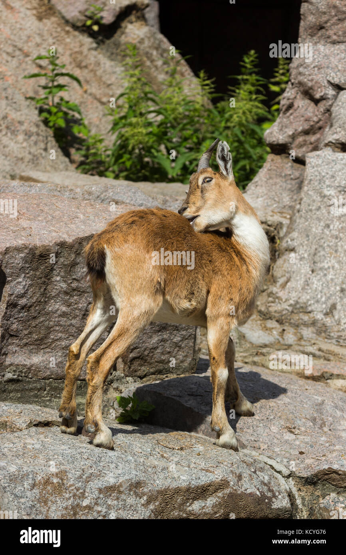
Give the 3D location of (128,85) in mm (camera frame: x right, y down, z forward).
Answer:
(-933, -4028, 12570)

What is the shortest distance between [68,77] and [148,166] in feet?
9.90

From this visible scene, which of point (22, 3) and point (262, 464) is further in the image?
point (22, 3)

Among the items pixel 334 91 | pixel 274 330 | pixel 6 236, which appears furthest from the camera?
pixel 334 91

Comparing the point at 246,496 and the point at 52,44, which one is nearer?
the point at 246,496

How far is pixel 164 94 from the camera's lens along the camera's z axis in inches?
488

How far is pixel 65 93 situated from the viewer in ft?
40.9

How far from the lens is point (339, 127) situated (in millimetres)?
9312

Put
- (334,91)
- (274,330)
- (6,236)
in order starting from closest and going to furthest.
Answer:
(6,236) → (274,330) → (334,91)

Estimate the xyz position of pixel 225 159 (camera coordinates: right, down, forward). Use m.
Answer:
(0.49, -1.12, 5.70)

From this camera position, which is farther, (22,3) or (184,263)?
(22,3)

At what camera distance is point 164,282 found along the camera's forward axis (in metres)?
5.12

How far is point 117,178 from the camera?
1138 centimetres

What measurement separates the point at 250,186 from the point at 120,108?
150 inches

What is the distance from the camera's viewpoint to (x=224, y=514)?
15.4 feet

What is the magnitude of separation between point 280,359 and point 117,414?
243 centimetres

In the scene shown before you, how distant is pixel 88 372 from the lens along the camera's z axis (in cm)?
490

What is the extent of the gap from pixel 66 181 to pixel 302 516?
6356mm

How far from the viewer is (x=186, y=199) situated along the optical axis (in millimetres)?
5730

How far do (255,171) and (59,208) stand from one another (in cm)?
559

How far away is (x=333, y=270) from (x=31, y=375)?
4527mm

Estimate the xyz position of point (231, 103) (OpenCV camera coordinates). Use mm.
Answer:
(1037, -3088, 10633)

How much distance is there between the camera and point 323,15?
10.0m
